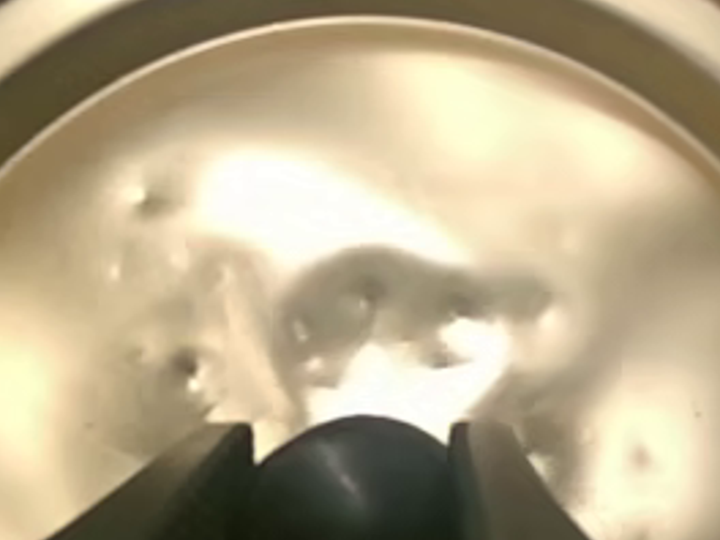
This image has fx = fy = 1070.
Range to the gold lid located at (396, 178)? No need to be exact. Don't use digits.
Answer:
Fourteen centimetres
Measure pixel (309, 328) to pixel (418, 197), straight line. No need to be exact. Don't use digits.
Answer:
Two centimetres
How far is pixel (293, 170) from where the picture was taken? No need to be exact. Don't use digits.
Answer:
Fourteen centimetres
How far would I have to move to get from the gold lid located at (396, 178) to pixel (538, 186) in a straight line? No need to be exact. Don't use digits.
Answer:
Two centimetres
